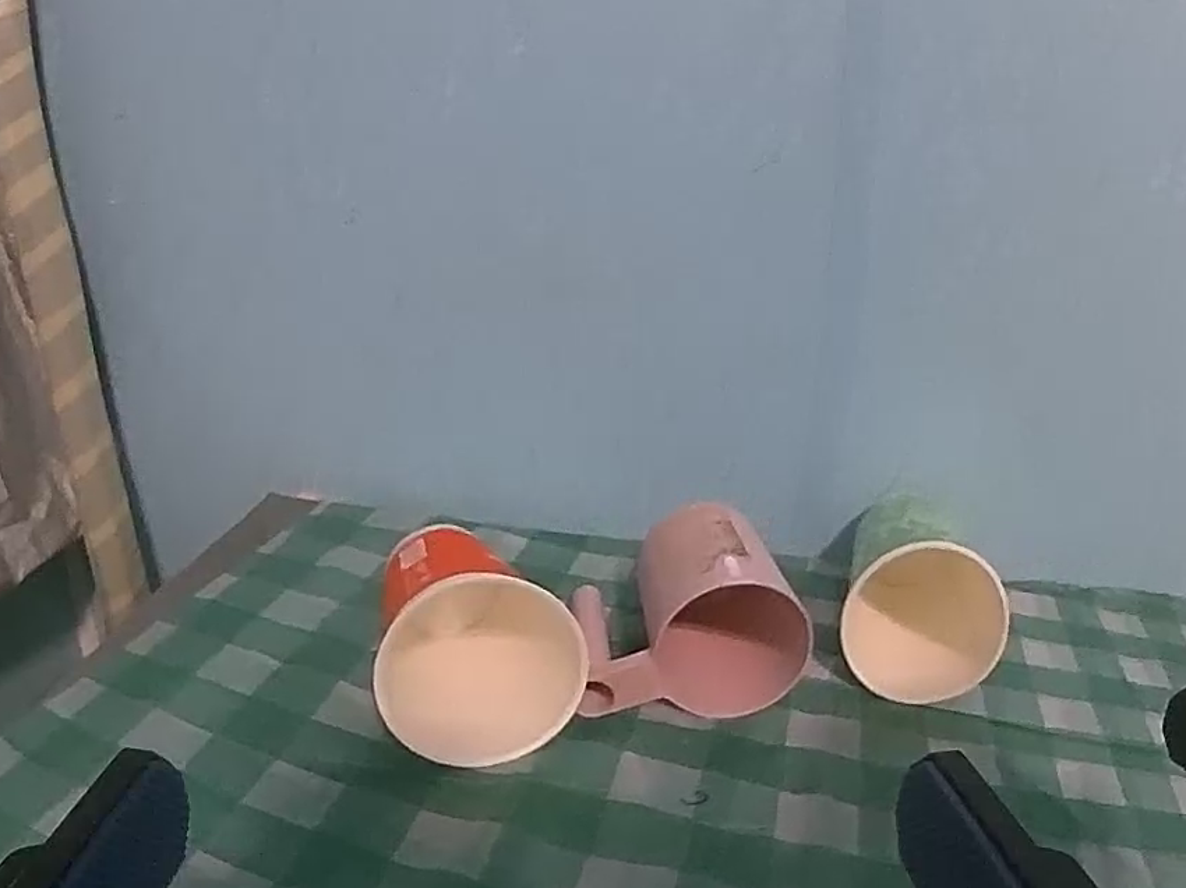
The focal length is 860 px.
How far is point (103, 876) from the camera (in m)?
0.080
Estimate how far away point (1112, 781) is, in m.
0.341
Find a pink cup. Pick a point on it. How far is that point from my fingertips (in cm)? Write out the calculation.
Where the fingertips would meet: at (537, 729), depth ≈ 13.1 cm
Pink cup: at (733, 637), depth ≈ 42.1 cm
Ahead = object depth - fingertip depth = 42.1 - 13.1 = 29.0 cm
Right of the fingertips ≈ 9.8 cm
Down from the fingertips ≈ 3.2 cm
Total distance = √(ahead² + right² + down²) = √(29.0² + 9.8² + 3.2²) = 30.8 cm
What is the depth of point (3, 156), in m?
0.468
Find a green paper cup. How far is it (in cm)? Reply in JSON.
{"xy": [927, 607], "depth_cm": 43.8}
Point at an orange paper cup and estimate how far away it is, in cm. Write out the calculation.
Pixel: (484, 662)
Opposite edges: (401, 740), (524, 578)
Apparent size = √((524 - 401)² + (740 - 578)²) = 203 px
Physical size ≈ 8.7 cm
Distance from the camera = focal length × physical size / apparent size = 860 × 8.7 / 203 = 36.9 cm
